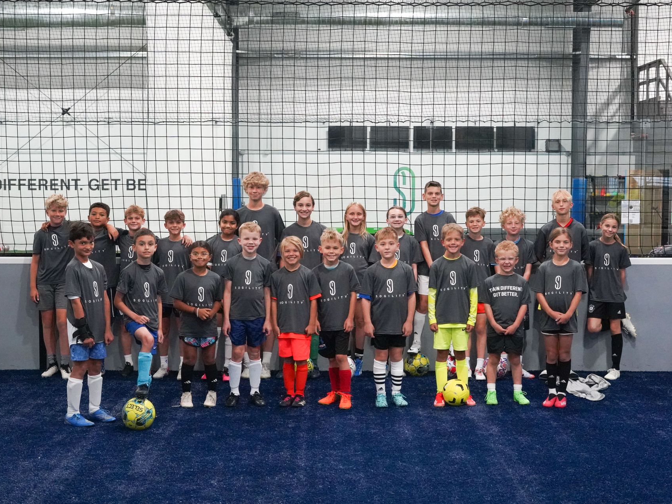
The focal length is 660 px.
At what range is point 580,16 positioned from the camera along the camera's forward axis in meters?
9.00

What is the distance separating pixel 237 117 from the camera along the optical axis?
8555mm

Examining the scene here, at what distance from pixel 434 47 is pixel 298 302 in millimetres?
5495

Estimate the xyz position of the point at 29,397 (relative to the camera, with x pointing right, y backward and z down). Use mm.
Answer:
(-2385, -5091, 1131)

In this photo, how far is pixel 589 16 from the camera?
9.07 metres

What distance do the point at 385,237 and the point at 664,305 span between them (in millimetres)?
2920

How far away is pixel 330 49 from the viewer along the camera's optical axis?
8602 mm

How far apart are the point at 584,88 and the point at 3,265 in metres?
7.58

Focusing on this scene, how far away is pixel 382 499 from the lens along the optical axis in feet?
10.6

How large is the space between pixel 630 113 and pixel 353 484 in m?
7.57

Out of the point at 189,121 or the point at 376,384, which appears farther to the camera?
the point at 189,121

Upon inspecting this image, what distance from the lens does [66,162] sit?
8.28 metres

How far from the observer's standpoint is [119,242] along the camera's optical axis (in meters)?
5.76

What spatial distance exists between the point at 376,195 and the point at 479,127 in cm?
150

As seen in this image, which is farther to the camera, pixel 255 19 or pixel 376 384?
pixel 255 19

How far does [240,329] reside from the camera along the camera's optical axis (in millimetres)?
4897

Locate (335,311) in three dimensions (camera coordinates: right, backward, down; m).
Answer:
(0.00, -4.89, 0.44)

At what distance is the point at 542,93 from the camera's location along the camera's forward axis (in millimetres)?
9261

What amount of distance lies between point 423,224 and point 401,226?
262 millimetres

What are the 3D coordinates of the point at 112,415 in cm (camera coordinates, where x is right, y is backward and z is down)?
(-157, -462, 115)

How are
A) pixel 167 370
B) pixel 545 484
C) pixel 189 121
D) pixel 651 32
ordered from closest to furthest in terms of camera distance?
pixel 545 484, pixel 167 370, pixel 189 121, pixel 651 32

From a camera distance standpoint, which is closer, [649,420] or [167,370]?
[649,420]

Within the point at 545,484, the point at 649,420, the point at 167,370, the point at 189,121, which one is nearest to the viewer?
the point at 545,484
